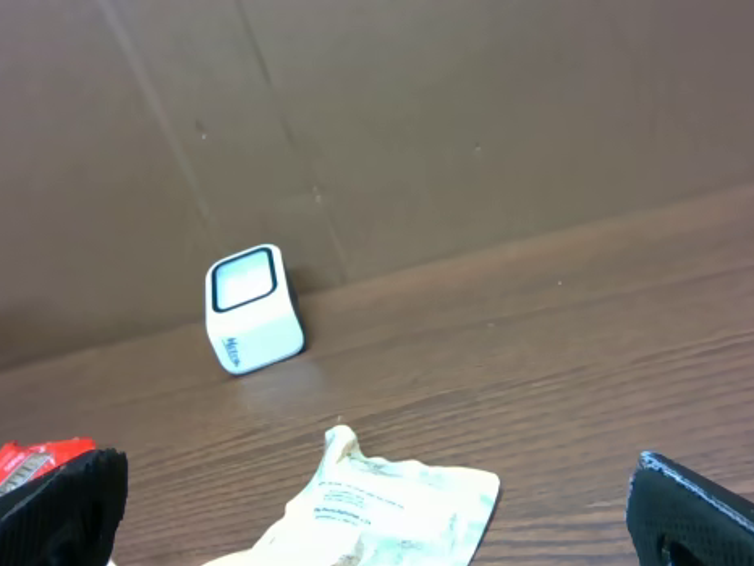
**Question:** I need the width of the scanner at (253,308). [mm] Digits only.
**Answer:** 93

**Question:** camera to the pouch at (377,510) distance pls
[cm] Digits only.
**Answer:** 29.2

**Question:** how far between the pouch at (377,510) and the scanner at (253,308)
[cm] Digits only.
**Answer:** 28.2

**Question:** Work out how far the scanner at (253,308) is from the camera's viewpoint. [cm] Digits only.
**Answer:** 52.3

